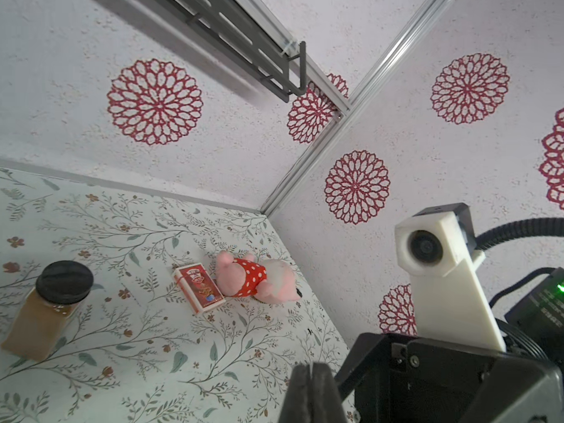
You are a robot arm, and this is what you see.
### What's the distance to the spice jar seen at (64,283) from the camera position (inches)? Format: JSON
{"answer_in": 10.9}

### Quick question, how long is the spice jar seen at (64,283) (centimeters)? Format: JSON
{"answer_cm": 11.1}

